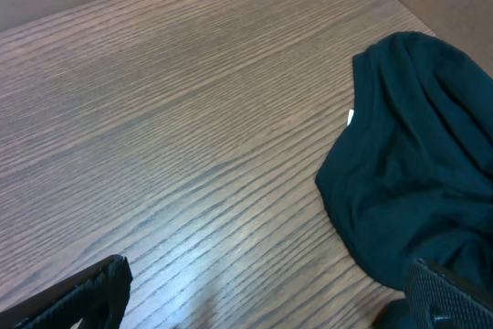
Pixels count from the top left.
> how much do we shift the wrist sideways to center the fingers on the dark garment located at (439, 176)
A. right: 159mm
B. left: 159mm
A. right: 159mm
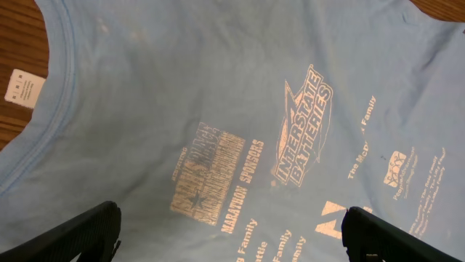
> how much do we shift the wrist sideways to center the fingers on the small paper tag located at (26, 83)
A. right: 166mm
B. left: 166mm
B. left: 166mm
